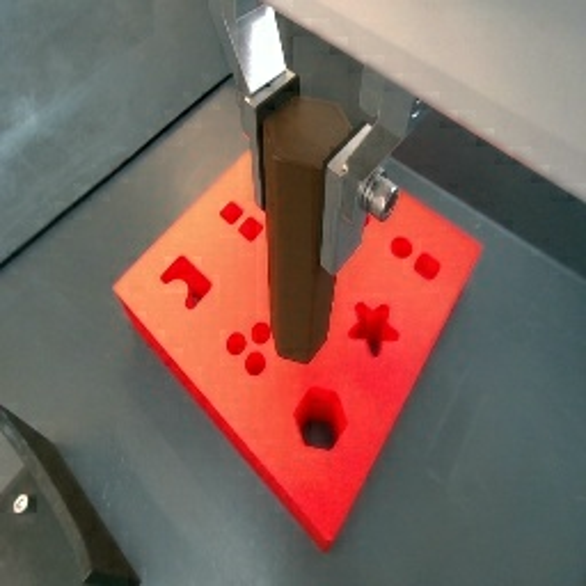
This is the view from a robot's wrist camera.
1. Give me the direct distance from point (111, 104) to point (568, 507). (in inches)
Approximately 21.3 inches
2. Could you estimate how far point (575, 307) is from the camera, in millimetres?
Approximately 345 millimetres
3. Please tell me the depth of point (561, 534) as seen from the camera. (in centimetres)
Approximately 26.2 centimetres
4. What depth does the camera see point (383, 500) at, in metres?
Approximately 0.273 metres
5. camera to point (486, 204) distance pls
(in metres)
Approximately 0.387 metres
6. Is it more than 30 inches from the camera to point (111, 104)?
Nope
